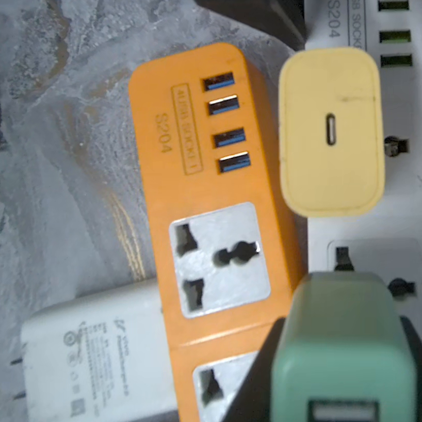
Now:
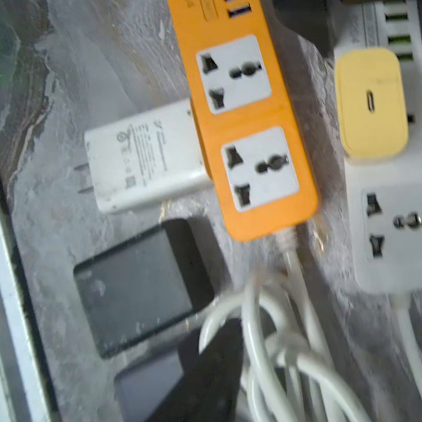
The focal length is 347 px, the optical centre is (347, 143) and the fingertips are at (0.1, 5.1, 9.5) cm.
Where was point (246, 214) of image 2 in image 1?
out of view
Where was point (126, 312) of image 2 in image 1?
out of view
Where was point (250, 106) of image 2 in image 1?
[239, 310]
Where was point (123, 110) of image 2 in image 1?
[85, 268]
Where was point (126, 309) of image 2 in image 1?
out of view
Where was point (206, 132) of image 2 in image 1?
[175, 345]
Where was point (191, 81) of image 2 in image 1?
[161, 265]
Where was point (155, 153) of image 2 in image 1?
[113, 368]
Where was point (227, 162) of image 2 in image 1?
[200, 394]
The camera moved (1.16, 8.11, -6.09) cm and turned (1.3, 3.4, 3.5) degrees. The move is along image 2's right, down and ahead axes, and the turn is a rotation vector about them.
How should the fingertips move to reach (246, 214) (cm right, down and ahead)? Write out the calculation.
Match in image 1: out of view, so can't triangulate
Depth ~ 18.0 cm
Right of the camera ~ -5.2 cm
Down from the camera ~ 3.4 cm
From the fingertips = (right, down, depth) - fingertips = (-5.2, 3.4, 18.0) - (0.1, 5.1, 9.5) = (-5.3, -1.7, 8.5) cm
Between the fingers? no
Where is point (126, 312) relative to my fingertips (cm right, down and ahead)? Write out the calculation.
Match in image 1: out of view, so can't triangulate
Depth ~ 17.2 cm
Right of the camera ~ -10.9 cm
Down from the camera ~ 7.9 cm
From the fingertips = (right, down, depth) - fingertips = (-10.9, 7.9, 17.2) - (0.1, 5.1, 9.5) = (-11.0, 2.8, 7.7) cm
Between the fingers? no
